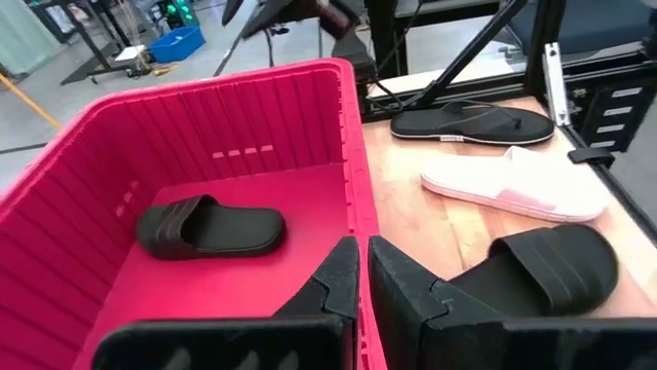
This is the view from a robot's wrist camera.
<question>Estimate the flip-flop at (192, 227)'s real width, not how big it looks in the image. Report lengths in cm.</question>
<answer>10.2 cm</answer>
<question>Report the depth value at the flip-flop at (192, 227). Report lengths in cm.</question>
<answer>52.7 cm</answer>
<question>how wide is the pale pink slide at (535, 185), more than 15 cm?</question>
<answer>no</answer>
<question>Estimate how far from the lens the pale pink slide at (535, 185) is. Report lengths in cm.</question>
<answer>46.1 cm</answer>
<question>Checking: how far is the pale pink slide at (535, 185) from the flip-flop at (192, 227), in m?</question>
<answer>0.514 m</answer>
